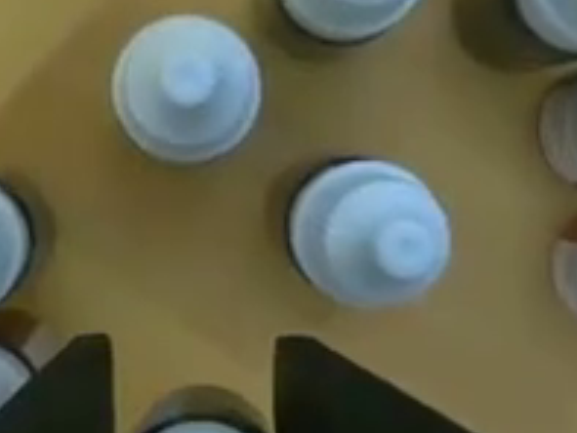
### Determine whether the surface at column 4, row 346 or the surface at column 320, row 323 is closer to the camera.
the surface at column 4, row 346

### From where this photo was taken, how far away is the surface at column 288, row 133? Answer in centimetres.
approximately 15.0 cm

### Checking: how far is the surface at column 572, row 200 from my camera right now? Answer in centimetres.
approximately 15.6 cm

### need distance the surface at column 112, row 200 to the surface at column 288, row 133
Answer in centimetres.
approximately 2.9 cm

